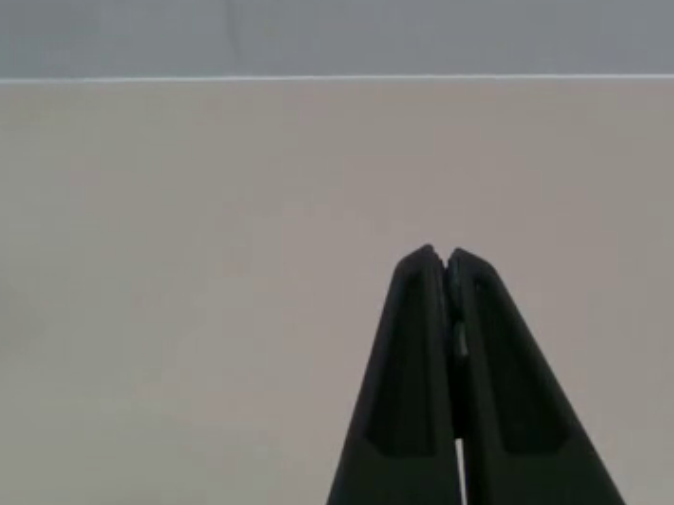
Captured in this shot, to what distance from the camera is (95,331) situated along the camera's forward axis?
16.53 inches

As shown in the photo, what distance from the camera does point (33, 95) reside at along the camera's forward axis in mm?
683

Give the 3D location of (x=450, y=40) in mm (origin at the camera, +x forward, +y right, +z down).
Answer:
(709, 130, -241)

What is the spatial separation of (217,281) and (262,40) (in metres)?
0.412

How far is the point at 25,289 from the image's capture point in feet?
1.499

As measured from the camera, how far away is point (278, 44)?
29.58 inches

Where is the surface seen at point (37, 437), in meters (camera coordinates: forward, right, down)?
(0.363, -0.167, 0.104)

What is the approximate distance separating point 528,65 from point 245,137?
1.137 ft

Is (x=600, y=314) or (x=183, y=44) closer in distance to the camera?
(x=600, y=314)

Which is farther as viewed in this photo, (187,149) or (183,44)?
(183,44)

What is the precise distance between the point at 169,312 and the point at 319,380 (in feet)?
0.393

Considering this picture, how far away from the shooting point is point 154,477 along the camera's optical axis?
336 millimetres

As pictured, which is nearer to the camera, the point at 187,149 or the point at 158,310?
the point at 158,310

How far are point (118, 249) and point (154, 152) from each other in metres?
0.130

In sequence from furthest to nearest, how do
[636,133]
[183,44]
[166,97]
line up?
1. [183,44]
2. [166,97]
3. [636,133]

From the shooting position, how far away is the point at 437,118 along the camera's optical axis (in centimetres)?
58.1

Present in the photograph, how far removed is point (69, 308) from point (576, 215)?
368mm

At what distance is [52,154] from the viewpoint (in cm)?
58.9

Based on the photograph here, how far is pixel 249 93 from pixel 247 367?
34.9 centimetres

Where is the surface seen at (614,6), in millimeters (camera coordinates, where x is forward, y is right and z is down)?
(653, 298, -265)

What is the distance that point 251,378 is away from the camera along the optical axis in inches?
14.81

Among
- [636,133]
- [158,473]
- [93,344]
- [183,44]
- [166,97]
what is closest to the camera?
[158,473]

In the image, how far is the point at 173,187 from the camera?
53.4cm
